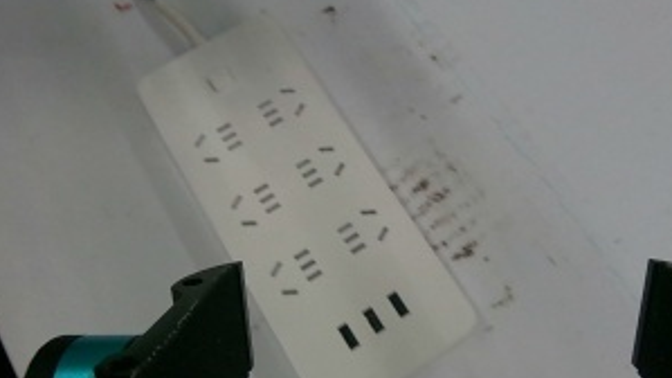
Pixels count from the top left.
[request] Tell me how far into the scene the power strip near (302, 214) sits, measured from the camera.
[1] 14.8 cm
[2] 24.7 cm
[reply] [2] 24.7 cm
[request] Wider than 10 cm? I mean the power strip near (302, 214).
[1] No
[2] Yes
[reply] [1] No
